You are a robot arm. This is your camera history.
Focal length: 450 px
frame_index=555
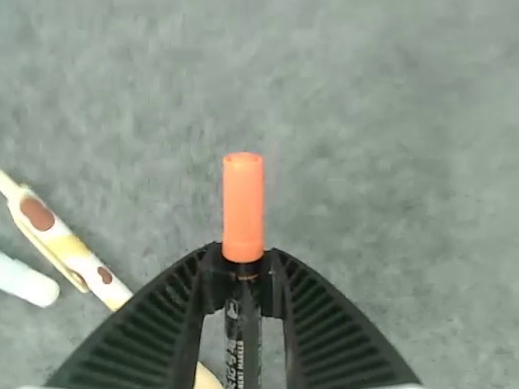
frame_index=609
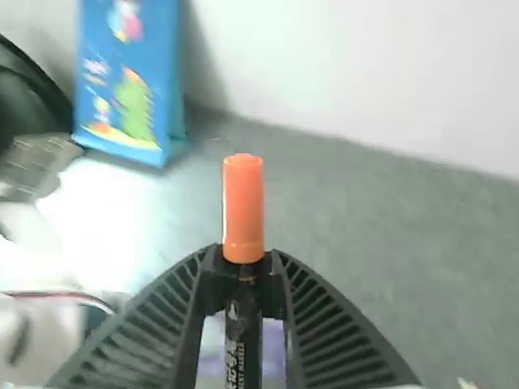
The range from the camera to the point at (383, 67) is 60 centimetres.
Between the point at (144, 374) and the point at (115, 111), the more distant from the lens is the point at (115, 111).
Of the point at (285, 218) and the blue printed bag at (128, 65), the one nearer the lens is the point at (285, 218).
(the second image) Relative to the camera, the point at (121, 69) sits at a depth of 73 centimetres.
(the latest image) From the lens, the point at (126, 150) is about 78 centimetres away.
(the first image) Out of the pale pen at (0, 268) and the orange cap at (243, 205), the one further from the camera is the pale pen.
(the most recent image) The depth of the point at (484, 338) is 40 centimetres.
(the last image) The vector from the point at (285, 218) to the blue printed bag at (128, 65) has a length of 37 centimetres.
